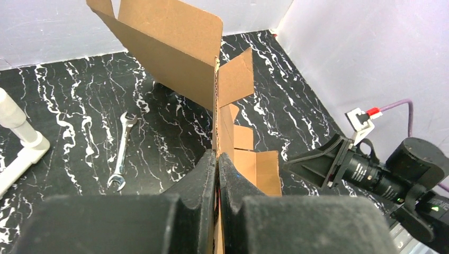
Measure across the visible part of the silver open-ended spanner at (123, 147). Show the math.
Real span ≈ 14.5 cm
Opposite edges: (116, 181), (129, 119)
Span in the image = √((129 - 116)² + (181 - 119)²) = 63 px
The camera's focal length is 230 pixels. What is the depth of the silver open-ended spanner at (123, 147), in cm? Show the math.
Distance = focal length × real span / span in the image = 230 × 14.5 / 63 = 52.9 cm
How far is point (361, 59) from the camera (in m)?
0.641
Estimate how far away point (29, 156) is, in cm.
42.2
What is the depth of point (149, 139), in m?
0.530
